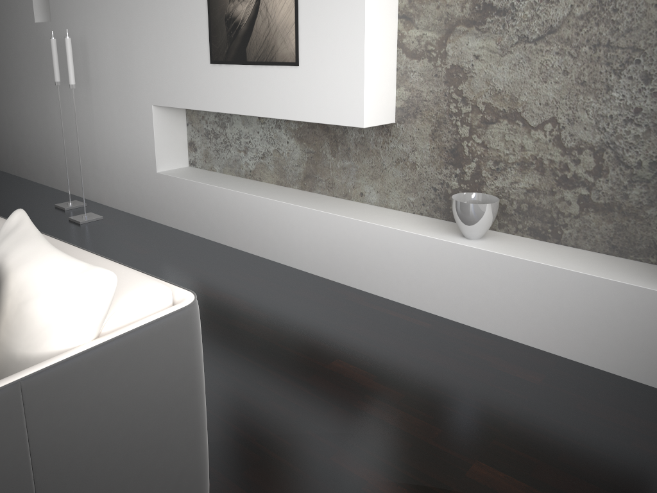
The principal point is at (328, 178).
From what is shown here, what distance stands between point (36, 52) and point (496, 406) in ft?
15.7

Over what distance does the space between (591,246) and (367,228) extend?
3.44 ft

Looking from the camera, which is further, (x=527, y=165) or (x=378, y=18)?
(x=378, y=18)

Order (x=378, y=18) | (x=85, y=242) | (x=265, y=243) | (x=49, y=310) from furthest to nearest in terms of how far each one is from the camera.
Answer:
(x=85, y=242)
(x=265, y=243)
(x=378, y=18)
(x=49, y=310)

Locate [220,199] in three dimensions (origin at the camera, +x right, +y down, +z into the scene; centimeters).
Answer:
(-70, 14, 367)

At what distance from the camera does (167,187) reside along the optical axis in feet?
13.2

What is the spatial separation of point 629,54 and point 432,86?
90cm

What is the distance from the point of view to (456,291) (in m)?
2.64

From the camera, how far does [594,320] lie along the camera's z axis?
7.39ft

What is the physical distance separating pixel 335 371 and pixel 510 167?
124cm

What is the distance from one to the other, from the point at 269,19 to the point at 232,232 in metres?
1.37

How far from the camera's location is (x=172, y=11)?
3654 mm

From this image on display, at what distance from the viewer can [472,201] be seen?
275 cm

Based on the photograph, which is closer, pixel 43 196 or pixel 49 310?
pixel 49 310

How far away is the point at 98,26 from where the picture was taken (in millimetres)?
4269

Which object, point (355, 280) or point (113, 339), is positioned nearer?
point (113, 339)

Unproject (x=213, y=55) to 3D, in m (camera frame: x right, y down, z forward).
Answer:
(-0.71, -0.75, 3.46)

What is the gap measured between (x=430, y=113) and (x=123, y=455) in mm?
2128

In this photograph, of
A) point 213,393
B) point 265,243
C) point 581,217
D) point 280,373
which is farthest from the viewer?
point 265,243

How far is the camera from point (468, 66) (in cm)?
271

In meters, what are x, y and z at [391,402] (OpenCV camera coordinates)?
(0.23, 0.82, 2.06)

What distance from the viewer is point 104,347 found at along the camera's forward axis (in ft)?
3.86

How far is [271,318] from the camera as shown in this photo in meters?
2.70
